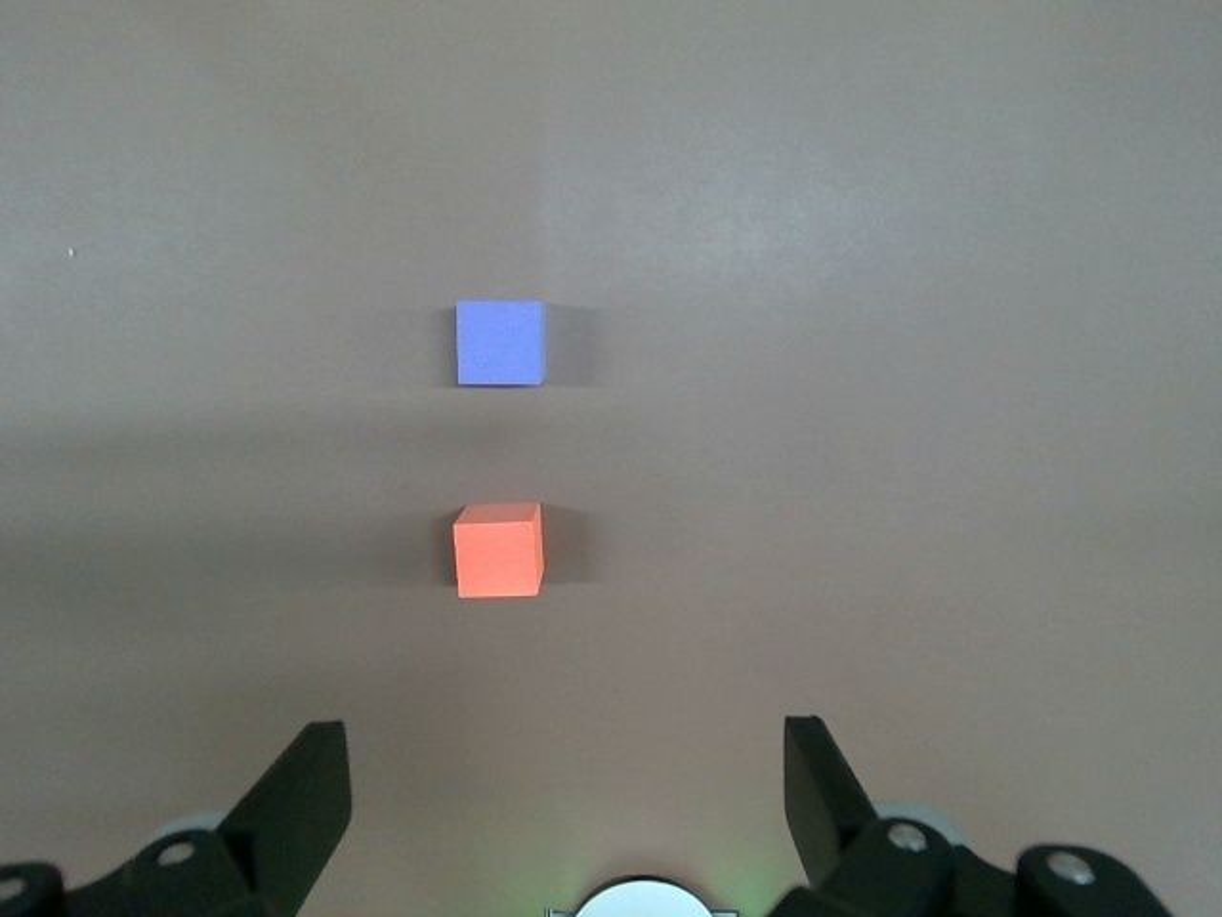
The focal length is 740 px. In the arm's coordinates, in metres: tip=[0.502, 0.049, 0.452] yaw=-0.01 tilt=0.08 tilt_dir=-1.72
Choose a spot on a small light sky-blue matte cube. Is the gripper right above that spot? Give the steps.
Small light sky-blue matte cube: pixel (503, 335)
Going straight down, the gripper lands at: (602, 427)
Error right in the picture ~ -0.070 m
Error up in the picture ~ 0.077 m
Picture right, in the arm's axes = (cos(yaw), sin(yaw)) = (cos(-0.01), sin(-0.01)) = (1.000, -0.010)
Picture up, in the arm's axes = (-sin(yaw), cos(yaw)) = (0.010, 1.000)
Move = error right * picture right + error up * picture up = -0.070 * (1.000, -0.010) + 0.077 * (0.010, 1.000) = (-0.069, 0.078) m
Goal = tip + move = (0.502, 0.049) + (-0.069, 0.078) = (0.433, 0.127) m
Length of the move = sqrt((-0.069)**2 + 0.078**2) = 0.104 m
Lined up (within 0.02 m)? 0.104 >= 0.02, so no
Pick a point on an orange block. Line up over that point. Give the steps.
Orange block: pixel (499, 535)
Going straight down, the gripper lands at: (602, 427)
Error right in the picture ~ -0.079 m
Error up in the picture ~ -0.075 m
Picture right, in the arm's axes = (cos(yaw), sin(yaw)) = (cos(-0.01), sin(-0.01)) = (1.000, -0.010)
Picture up, in the arm's axes = (-sin(yaw), cos(yaw)) = (0.010, 1.000)
Move = error right * picture right + error up * picture up = -0.079 * (1.000, -0.010) + (-0.075) * (0.010, 1.000) = (-0.080, -0.074) m
Goal = tip + move = (0.502, 0.049) + (-0.080, -0.074) = (0.422, -0.025) m
Length of the move = sqrt((-0.080)**2 + (-0.074)**2) = 0.109 m
Lined up already (within 0.02 m)? 0.109 >= 0.02, so no
